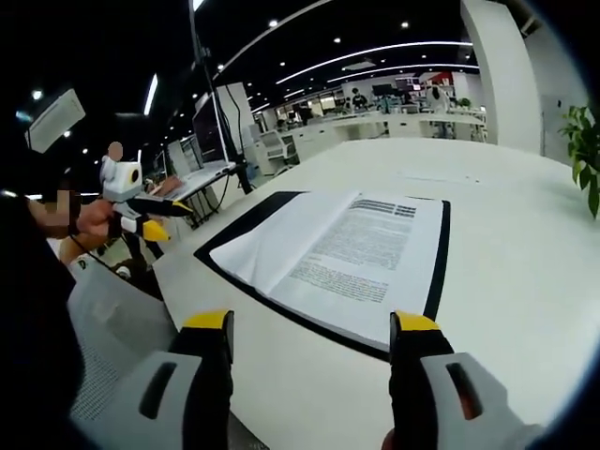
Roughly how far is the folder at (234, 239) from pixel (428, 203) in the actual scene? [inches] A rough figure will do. about 16in
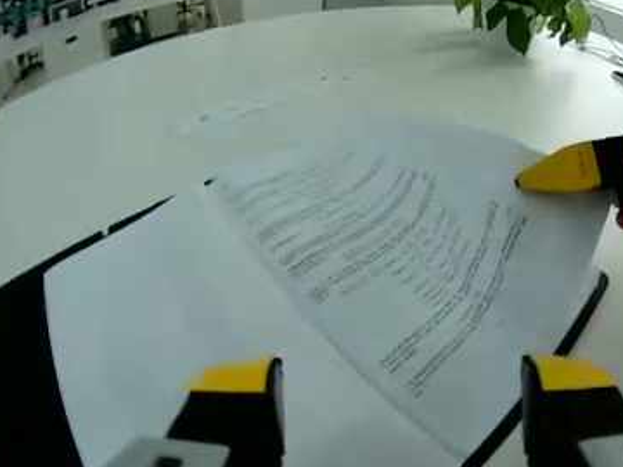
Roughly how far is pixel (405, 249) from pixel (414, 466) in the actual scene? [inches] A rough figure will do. about 6in
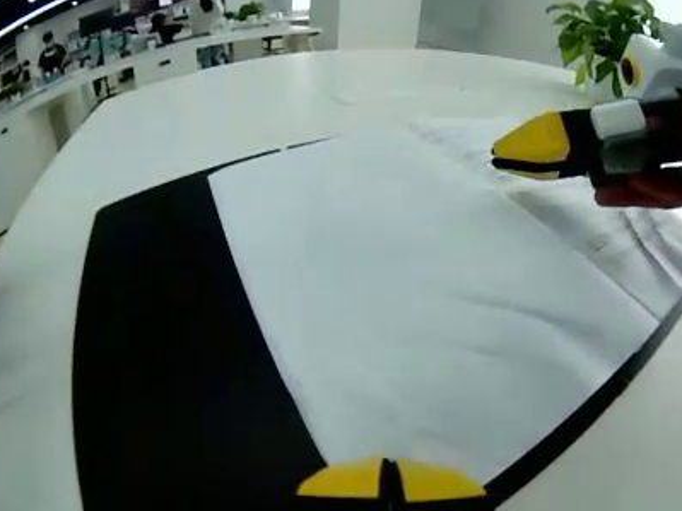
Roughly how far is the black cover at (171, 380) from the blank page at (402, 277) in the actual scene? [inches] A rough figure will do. about 5in
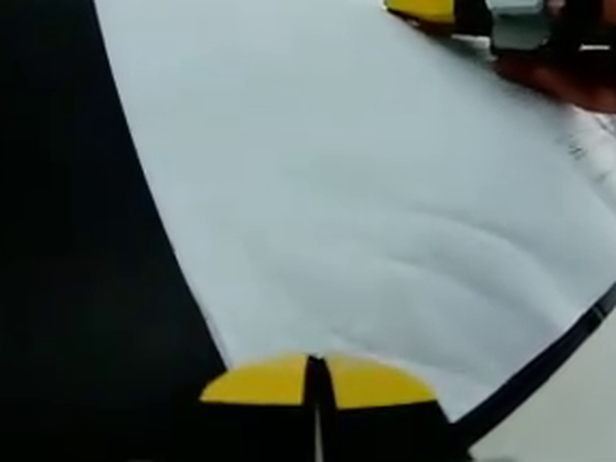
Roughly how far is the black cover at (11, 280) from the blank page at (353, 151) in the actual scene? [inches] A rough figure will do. about 6in
